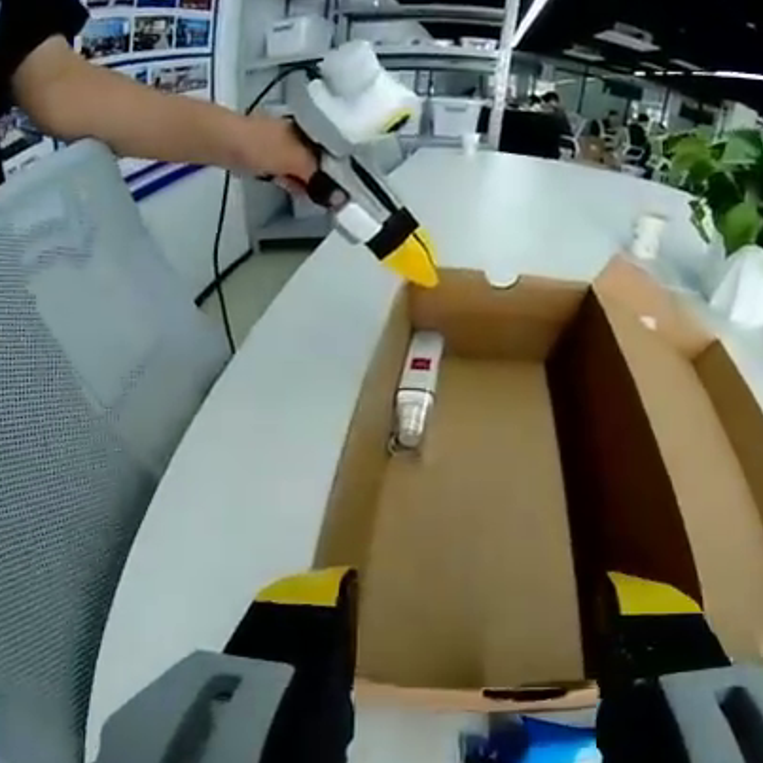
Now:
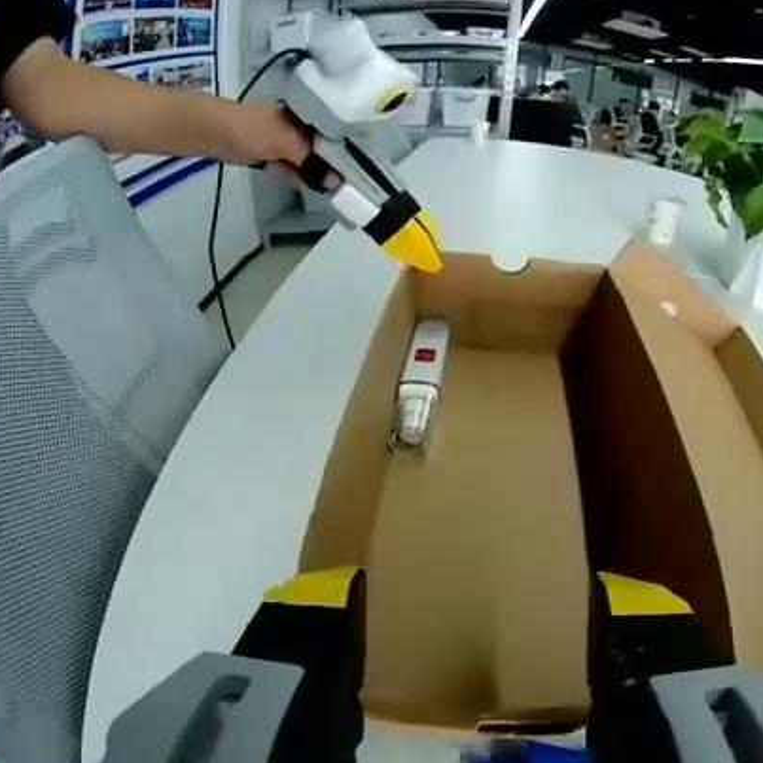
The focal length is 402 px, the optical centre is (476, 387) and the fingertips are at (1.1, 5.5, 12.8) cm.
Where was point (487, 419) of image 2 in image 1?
[479, 424]
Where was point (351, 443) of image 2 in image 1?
[353, 446]
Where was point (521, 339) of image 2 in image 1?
[510, 350]
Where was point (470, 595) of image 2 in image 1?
[464, 587]
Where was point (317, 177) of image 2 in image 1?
[323, 193]
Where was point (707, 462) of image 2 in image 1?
[681, 465]
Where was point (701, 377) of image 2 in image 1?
[679, 387]
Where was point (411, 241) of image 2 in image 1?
[410, 257]
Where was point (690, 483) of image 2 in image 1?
[666, 485]
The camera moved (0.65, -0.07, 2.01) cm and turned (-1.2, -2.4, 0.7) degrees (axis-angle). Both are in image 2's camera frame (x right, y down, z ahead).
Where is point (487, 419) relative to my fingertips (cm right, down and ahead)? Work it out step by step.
Match in image 1: (479, 424)
Lens distortion: small
With the camera's turn undone = (479, 424) rotated by (1.2, 2.4, -0.7) degrees = (496, 415)
Disparity in x = 496 - 487 = 9 px, too small to triangulate
Depth ≈ 28.8 cm
Right of the camera = (x - centre x) × depth / focal length = (487 - 476) × 28.8 / 402 = 0.8 cm
Down from the camera = (y - centre y) × depth / focal length = (419 - 387) × 28.8 / 402 = 2.3 cm
Offset = (right, down, depth) - fingertips = (0.8, 2.3, 28.8) - (1.1, 5.5, 12.8) = (-0.3, -3.2, 16.0) cm
Between the fingers? no
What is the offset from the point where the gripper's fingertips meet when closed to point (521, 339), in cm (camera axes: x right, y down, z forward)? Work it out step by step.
Match in image 1: (510, 350)
Lens distortion: small
With the camera's turn undone = (510, 350) rotated by (1.2, 2.4, -0.7) degrees = (527, 341)
Disparity in x = 527 - 521 = 6 px, too small to triangulate
Depth ≈ 33.8 cm
Right of the camera = (x - centre x) × depth / focal length = (521 - 476) × 33.8 / 402 = 3.8 cm
Down from the camera = (y - centre y) × depth / focal length = (339 - 387) × 33.8 / 402 = -4.0 cm
Offset = (right, down, depth) - fingertips = (3.8, -4.0, 33.8) - (1.1, 5.5, 12.8) = (2.7, -9.5, 21.0) cm
Between the fingers? no
